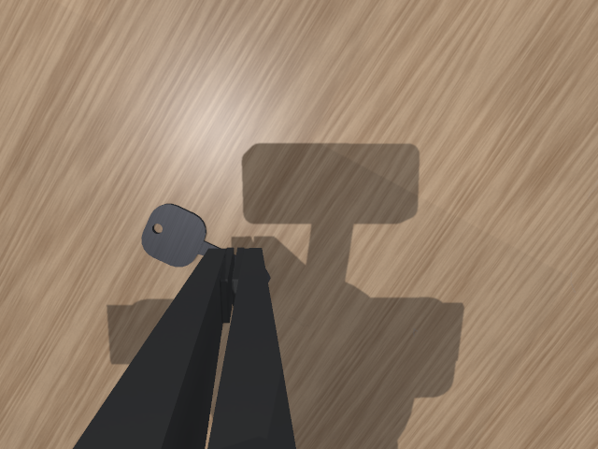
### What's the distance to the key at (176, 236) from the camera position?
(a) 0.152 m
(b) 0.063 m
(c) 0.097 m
(a)

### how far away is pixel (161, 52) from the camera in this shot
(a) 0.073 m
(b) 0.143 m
(b)

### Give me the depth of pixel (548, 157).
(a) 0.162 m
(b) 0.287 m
(a)

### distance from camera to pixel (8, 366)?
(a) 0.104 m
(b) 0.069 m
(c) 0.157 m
(c)

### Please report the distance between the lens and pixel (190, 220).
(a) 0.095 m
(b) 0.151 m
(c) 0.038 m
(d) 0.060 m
(b)

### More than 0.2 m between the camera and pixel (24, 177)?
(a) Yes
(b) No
(b)

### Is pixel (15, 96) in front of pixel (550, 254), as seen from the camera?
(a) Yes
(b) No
(a)

